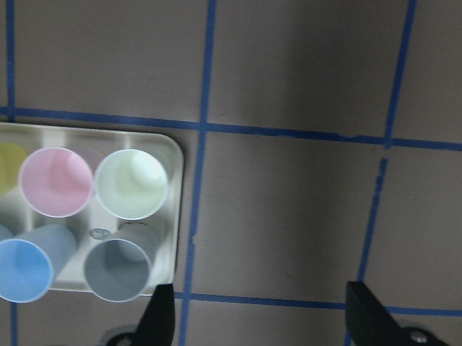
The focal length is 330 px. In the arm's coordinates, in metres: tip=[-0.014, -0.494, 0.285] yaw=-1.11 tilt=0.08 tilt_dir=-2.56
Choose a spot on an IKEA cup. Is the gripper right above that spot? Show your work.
IKEA cup: pixel (34, 256)
Where the gripper would land: (240, 177)
Gap right in the picture ~ -0.250 m
Gap up in the picture ~ -0.083 m
Picture right, in the arm's axes = (cos(yaw), sin(yaw)) = (cos(-1.11), sin(-1.11)) = (0.445, -0.896)
Picture up, in the arm's axes = (-sin(yaw), cos(yaw)) = (0.896, 0.445)
Move = gap right * picture right + gap up * picture up = -0.250 * (0.445, -0.896) + (-0.083) * (0.896, 0.445) = (-0.186, 0.187) m
Goal = tip + move = (-0.014, -0.494) + (-0.186, 0.187) = (-0.200, -0.307) m
Distance to move = sqrt((-0.186)**2 + 0.187**2) = 0.264 m
Lined up (within 0.02 m)? 0.264 >= 0.02, so no
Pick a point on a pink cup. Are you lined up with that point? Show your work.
Pink cup: pixel (55, 179)
Where the gripper would land: (240, 177)
Gap right in the picture ~ -0.213 m
Gap up in the picture ~ 0.011 m
Picture right, in the arm's axes = (cos(yaw), sin(yaw)) = (cos(-1.11), sin(-1.11)) = (0.445, -0.896)
Picture up, in the arm's axes = (-sin(yaw), cos(yaw)) = (0.896, 0.445)
Move = gap right * picture right + gap up * picture up = -0.213 * (0.445, -0.896) + 0.011 * (0.896, 0.445) = (-0.085, 0.196) m
Goal = tip + move = (-0.014, -0.494) + (-0.085, 0.196) = (-0.099, -0.298) m
Distance to move = sqrt((-0.085)**2 + 0.196**2) = 0.214 m
Lined up (within 0.02 m)? 0.214 >= 0.02, so no
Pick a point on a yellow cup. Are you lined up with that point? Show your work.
Yellow cup: pixel (13, 154)
Where the gripper would land: (240, 177)
Gap right in the picture ~ -0.275 m
Gap up in the picture ~ 0.037 m
Picture right, in the arm's axes = (cos(yaw), sin(yaw)) = (cos(-1.11), sin(-1.11)) = (0.445, -0.896)
Picture up, in the arm's axes = (-sin(yaw), cos(yaw)) = (0.896, 0.445)
Move = gap right * picture right + gap up * picture up = -0.275 * (0.445, -0.896) + 0.037 * (0.896, 0.445) = (-0.089, 0.263) m
Goal = tip + move = (-0.014, -0.494) + (-0.089, 0.263) = (-0.103, -0.231) m
Distance to move = sqrt((-0.089)**2 + 0.263**2) = 0.278 m
Lined up (within 0.02 m)? 0.278 >= 0.02, so no
